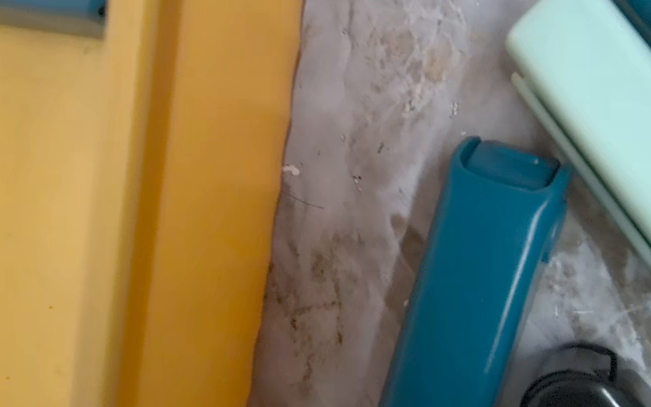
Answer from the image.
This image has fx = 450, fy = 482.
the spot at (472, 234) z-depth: 9.3 centimeters
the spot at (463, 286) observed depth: 9.3 centimeters
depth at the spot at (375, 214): 14.1 centimeters
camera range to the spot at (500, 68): 12.0 centimeters
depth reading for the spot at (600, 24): 7.8 centimeters
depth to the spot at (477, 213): 9.3 centimeters
